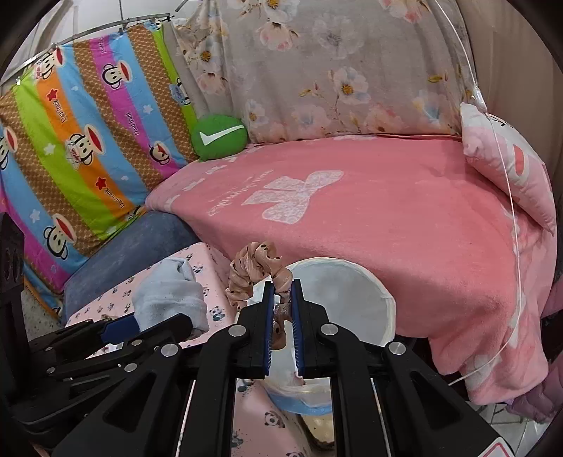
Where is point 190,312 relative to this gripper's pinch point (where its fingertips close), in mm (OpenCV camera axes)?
(-65, 16, 7)

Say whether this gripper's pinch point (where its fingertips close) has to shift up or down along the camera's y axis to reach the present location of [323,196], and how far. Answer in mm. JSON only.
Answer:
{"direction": "up", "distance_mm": 134}

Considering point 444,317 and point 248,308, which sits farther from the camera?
point 444,317

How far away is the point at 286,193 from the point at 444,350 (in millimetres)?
534

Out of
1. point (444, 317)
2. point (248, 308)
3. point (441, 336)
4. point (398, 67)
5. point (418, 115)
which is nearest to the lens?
point (248, 308)

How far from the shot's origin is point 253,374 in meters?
0.07

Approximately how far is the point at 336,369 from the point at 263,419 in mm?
238

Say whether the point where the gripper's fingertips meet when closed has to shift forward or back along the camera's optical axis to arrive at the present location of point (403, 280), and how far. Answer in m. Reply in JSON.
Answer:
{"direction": "forward", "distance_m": 0.174}

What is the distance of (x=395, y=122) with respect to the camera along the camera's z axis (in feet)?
2.28

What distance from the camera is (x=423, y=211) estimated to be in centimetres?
37.1

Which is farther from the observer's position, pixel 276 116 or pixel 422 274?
pixel 276 116

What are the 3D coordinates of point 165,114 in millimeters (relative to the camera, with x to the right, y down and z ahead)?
(-670, -699, 972)

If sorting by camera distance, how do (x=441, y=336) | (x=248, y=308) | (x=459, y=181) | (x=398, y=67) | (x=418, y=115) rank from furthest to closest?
(x=418, y=115) > (x=398, y=67) > (x=459, y=181) > (x=441, y=336) > (x=248, y=308)

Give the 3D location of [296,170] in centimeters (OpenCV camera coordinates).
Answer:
(4.3, -21.8, 69.9)

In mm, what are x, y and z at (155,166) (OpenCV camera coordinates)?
(-708, -389, 1019)

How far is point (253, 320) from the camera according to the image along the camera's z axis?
0.09m

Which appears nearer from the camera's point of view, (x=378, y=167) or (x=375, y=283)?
(x=375, y=283)

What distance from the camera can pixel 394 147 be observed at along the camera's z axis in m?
0.65

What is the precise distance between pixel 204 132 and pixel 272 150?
0.50 m

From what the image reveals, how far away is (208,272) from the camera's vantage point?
0.47m

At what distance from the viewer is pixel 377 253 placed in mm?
338

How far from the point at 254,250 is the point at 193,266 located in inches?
16.71

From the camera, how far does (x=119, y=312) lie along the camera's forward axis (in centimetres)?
42.6

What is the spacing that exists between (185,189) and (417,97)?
1033 millimetres

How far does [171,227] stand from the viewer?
825 millimetres

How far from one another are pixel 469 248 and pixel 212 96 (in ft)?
4.57

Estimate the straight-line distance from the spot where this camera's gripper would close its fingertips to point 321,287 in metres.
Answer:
0.31
